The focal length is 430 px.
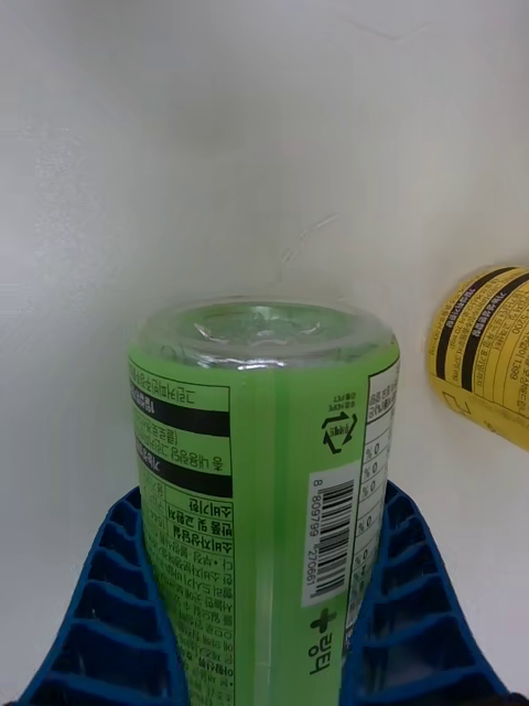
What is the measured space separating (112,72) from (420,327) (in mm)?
133

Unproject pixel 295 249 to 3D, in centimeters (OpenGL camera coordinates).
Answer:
(1.1, 3.5, -14.5)

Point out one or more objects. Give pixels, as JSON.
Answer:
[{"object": "green bottle", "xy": [259, 484]}]

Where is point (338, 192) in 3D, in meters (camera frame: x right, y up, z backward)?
(0.025, 0.054, -0.145)

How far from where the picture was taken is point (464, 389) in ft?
0.505

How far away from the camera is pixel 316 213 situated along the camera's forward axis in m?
0.144

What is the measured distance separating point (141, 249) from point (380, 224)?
0.083 metres

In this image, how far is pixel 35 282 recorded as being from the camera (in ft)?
0.402

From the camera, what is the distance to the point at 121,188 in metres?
0.123

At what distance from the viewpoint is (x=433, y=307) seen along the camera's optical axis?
170 mm

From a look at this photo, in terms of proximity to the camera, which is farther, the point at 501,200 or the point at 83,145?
the point at 501,200

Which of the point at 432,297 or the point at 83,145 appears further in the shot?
the point at 432,297

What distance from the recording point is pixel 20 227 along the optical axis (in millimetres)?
118

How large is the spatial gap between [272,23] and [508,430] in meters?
0.145

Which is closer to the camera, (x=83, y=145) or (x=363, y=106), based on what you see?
(x=83, y=145)

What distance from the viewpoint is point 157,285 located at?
0.438 ft

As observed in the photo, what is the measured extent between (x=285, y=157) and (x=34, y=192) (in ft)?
0.244

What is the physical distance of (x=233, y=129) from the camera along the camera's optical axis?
12.9 centimetres
